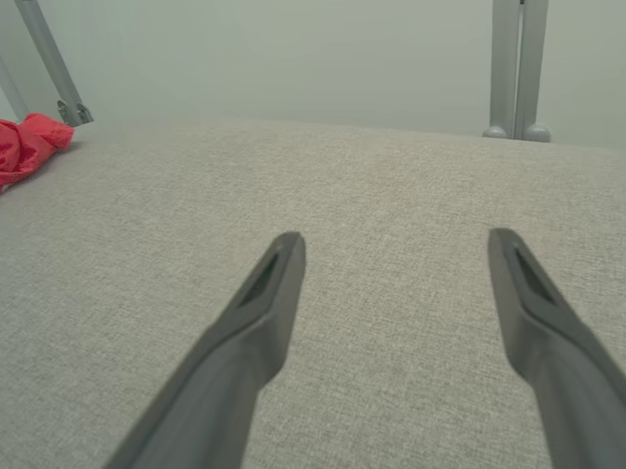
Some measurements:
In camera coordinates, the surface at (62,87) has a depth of 113.0 cm.
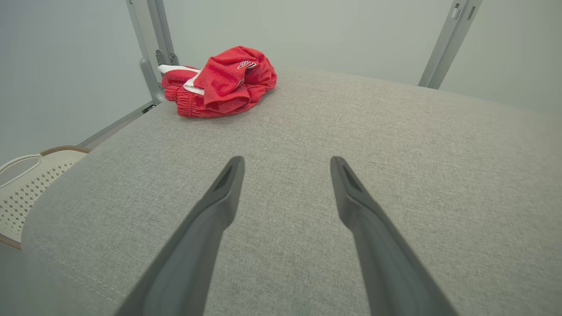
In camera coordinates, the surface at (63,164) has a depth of 55.8 cm.
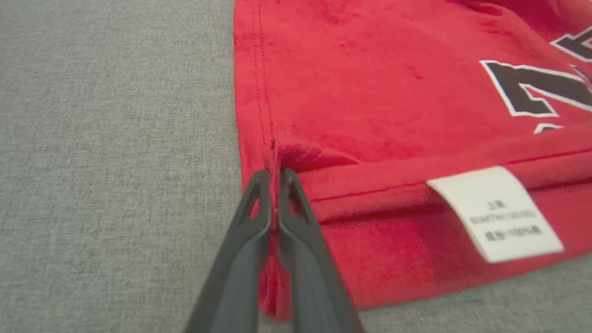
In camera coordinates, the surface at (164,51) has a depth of 18.1 cm.
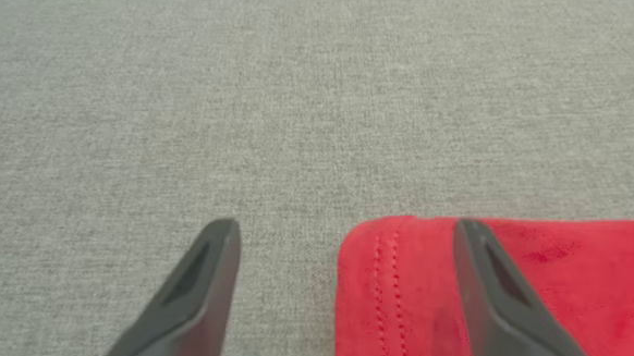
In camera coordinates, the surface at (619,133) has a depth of 18.7 cm.
